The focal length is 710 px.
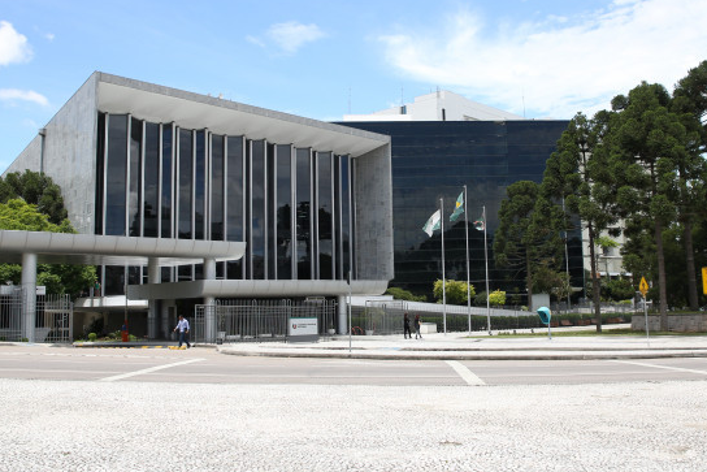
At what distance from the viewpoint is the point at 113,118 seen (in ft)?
198

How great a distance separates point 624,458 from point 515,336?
139 feet

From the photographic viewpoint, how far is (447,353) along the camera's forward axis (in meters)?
27.0

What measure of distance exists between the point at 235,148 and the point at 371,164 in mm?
15625

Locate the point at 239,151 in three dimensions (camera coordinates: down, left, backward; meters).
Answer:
(-8.14, 10.86, -68.96)

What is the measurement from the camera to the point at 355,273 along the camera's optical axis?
76.1 meters

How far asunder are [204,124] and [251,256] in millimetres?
12904

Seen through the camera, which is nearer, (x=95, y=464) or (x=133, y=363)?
(x=95, y=464)

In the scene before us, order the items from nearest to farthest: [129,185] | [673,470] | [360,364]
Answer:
[673,470] → [360,364] → [129,185]

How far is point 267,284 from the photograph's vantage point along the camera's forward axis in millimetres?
45926

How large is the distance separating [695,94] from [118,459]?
47903 millimetres

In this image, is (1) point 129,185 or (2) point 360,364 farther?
(1) point 129,185

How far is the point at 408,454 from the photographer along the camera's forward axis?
7.63 metres

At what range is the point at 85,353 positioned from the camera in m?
29.5

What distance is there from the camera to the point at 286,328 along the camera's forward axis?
4394 cm

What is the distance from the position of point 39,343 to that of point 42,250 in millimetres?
5222

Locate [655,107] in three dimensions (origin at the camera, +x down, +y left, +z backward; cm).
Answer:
(-823, -1932, -4440)

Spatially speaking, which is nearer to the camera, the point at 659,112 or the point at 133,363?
the point at 133,363

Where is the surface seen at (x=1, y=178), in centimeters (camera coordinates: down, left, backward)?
(-476, 2889, -6039)

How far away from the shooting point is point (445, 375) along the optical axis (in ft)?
60.5

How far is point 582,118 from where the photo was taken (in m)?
51.1

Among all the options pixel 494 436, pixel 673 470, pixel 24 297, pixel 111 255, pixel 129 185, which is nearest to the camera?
pixel 673 470

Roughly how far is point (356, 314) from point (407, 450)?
48546 millimetres
